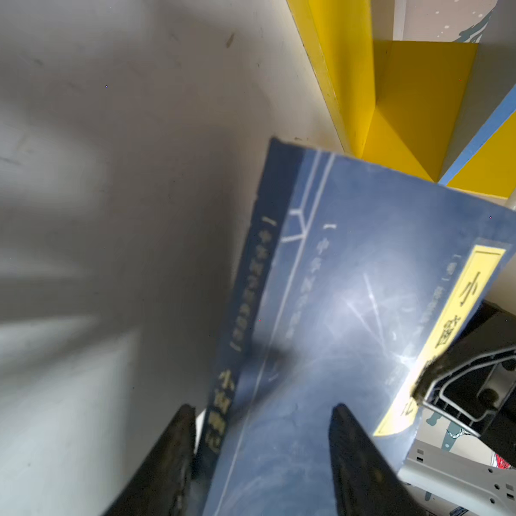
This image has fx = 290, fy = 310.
[request] Would moving the book at pixel (x=374, y=255) rightward in the camera view bring it horizontally closer to the yellow label at pixel (x=483, y=260)?
[reply] yes
[request] Suppose the picture were reflected as in a mirror. Where would the gripper sit relative to the yellow label at pixel (x=483, y=260), left or right?
[reply] right
[request] Would the yellow label at pixel (x=483, y=260) need a longer hook than the book at pixel (x=374, y=255) to pull it in to the camera?
[reply] yes
[request] Sorting items by how far they are from the camera, farthest first, does the book at pixel (x=374, y=255) come after the yellow label at pixel (x=483, y=260)?
[reply] yes
